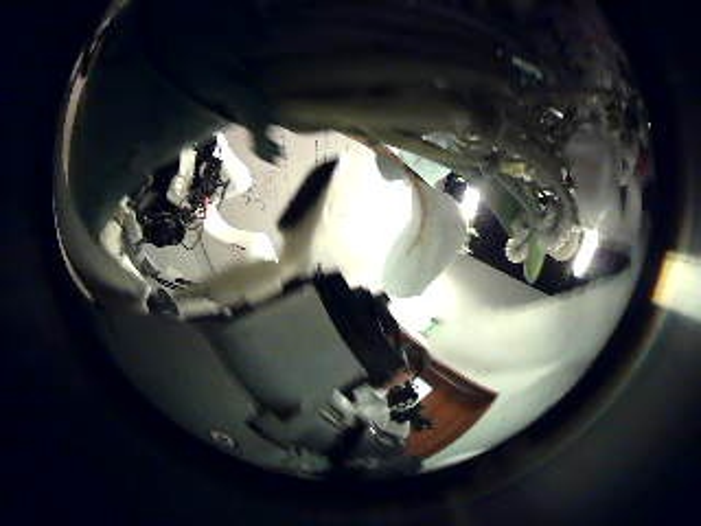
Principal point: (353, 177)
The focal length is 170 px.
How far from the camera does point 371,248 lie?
1651mm
